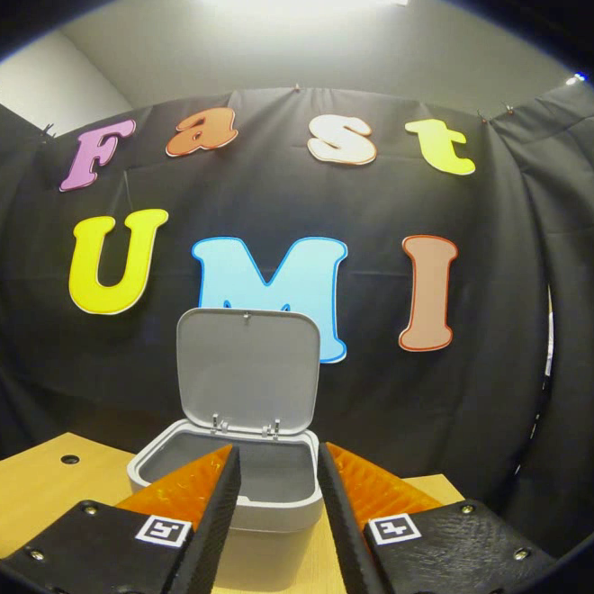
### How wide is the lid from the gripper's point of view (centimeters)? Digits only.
18.2

